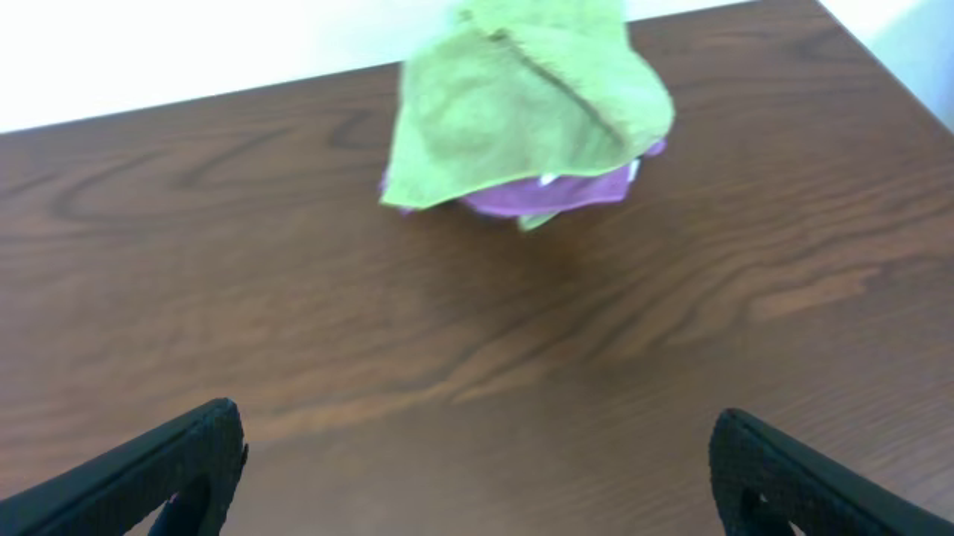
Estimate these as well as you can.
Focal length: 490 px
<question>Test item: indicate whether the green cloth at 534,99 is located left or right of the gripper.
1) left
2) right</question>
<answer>2</answer>
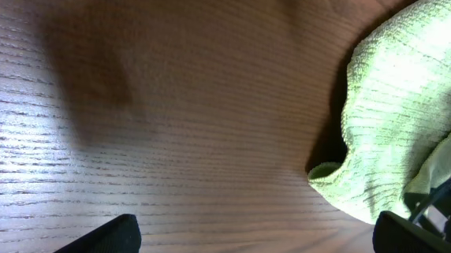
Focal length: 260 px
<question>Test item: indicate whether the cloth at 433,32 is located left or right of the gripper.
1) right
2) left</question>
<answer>1</answer>
